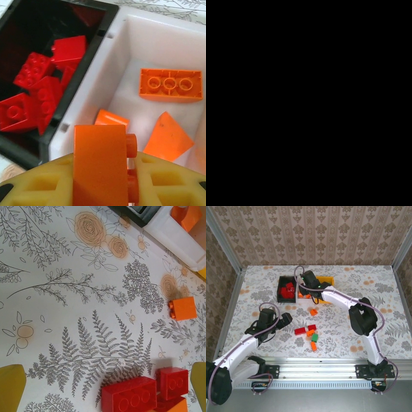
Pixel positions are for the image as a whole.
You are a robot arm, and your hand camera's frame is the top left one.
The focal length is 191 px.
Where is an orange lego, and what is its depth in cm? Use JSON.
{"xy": [99, 157], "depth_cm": 7.1}
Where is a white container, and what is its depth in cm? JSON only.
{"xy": [179, 40], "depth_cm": 17.4}
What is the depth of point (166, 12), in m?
0.262
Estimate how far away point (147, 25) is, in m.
0.175
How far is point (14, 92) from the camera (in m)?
0.252
